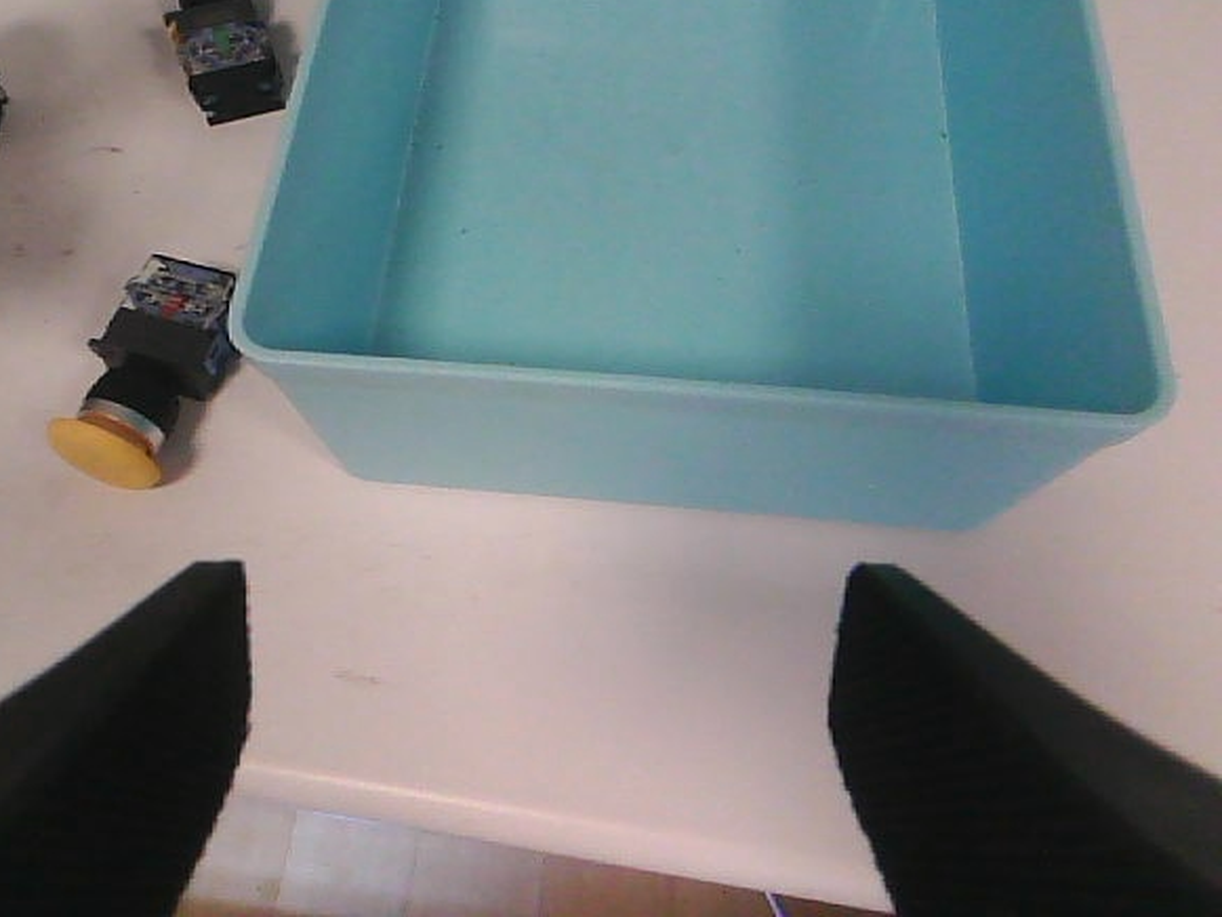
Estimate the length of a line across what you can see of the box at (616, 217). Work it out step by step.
True size ≈ 23.2 cm
Edge pixels: (263, 217), (1134, 217)
Apparent size = 1134 - 263 = 871 px
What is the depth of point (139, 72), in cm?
44.6
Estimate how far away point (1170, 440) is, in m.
0.36
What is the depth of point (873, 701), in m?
0.11
